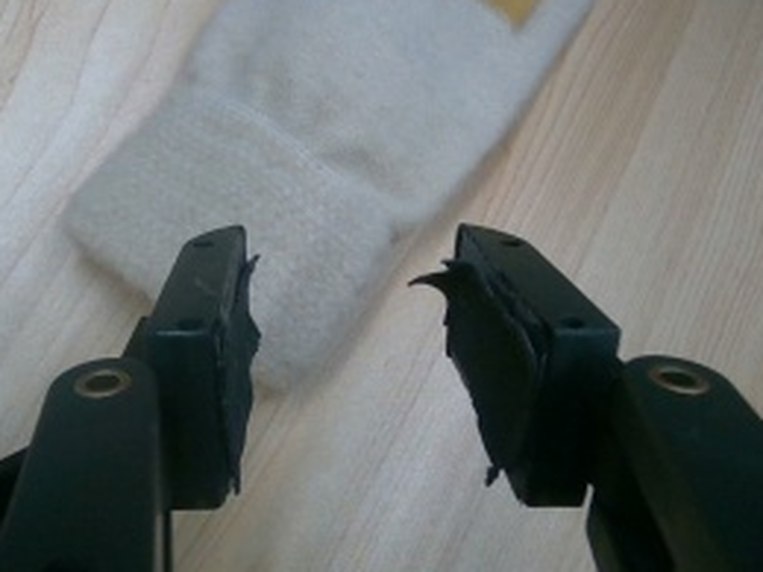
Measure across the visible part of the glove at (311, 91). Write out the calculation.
Physical size ~ 8.3 cm
Endpoints: (214, 16), (447, 198)
Apparent size = sqrt((447 - 214)**2 + (198 - 16)**2) = 296 px
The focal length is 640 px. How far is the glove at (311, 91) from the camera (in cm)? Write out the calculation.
Depth = focal length * physical size / apparent size = 640 * 8.3 / 296 = 17.9 cm
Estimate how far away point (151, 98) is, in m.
0.18
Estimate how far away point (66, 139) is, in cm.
17.2
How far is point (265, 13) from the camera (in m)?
0.17
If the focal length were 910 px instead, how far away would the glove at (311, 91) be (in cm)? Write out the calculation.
Depth = focal length * physical size / apparent size = 910 * 8.3 / 296 = 25.5 cm
